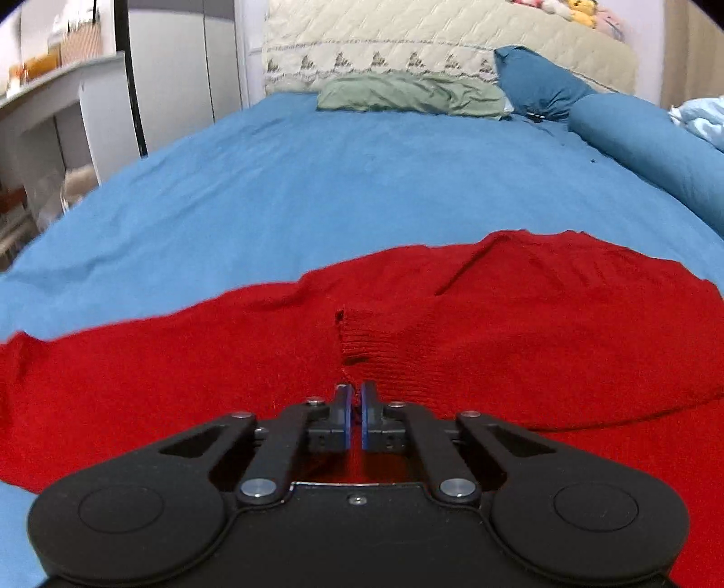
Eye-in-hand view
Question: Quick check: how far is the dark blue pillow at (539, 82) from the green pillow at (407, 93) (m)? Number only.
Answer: 0.614

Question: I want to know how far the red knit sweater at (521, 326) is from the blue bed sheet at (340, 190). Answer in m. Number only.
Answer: 0.260

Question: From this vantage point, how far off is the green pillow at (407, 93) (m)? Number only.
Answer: 0.882

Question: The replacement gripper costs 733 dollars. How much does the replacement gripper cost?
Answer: The replacement gripper costs 733 dollars.

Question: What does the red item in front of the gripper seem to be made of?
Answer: It seems to be made of soft fabric.

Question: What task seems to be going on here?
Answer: Folding a garment

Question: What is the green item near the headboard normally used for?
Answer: Resting the head on

